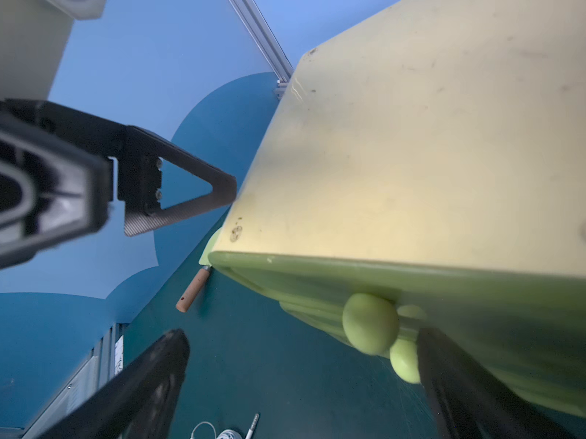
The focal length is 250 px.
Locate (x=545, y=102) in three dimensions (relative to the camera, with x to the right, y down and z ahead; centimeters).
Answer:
(8.8, -3.8, 8.3)

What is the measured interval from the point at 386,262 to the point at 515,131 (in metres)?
0.06

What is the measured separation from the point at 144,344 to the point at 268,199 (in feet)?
1.81

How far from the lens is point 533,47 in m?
0.10

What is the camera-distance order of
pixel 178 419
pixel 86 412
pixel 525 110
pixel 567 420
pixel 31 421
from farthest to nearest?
pixel 31 421, pixel 178 419, pixel 567 420, pixel 525 110, pixel 86 412

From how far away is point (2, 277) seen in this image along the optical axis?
0.48 m

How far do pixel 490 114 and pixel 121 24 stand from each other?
1.849 feet

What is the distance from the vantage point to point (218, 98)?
1.779 ft

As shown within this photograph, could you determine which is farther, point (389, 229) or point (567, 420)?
point (567, 420)

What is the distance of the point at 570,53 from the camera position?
0.09m

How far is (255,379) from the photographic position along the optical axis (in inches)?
13.58

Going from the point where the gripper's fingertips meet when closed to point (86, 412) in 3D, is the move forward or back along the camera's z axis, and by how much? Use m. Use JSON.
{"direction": "back", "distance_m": 0.037}

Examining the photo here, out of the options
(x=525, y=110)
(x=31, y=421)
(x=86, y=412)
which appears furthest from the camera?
(x=31, y=421)

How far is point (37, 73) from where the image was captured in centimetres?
10.3

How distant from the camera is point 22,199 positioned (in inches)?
2.18

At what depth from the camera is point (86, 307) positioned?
58.2 cm

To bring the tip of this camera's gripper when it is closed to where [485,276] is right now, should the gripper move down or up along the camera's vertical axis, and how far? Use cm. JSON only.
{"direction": "up", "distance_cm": 3.1}

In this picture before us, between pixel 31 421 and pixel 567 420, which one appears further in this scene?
pixel 31 421

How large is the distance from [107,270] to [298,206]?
0.63m

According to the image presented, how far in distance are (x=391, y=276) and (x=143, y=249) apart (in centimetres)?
64.0

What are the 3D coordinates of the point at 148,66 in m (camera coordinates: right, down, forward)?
(-0.274, -0.272, 0.459)

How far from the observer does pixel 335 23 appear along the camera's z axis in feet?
1.31

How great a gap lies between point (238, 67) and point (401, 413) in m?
0.61

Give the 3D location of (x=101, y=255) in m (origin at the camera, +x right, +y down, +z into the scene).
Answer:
(-0.424, 0.073, 0.554)

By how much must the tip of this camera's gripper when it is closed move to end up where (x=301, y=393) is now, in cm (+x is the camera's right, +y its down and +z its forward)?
(0.9, 14.5, 20.3)

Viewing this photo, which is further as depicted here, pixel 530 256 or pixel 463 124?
pixel 463 124

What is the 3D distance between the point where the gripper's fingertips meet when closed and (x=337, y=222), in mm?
50
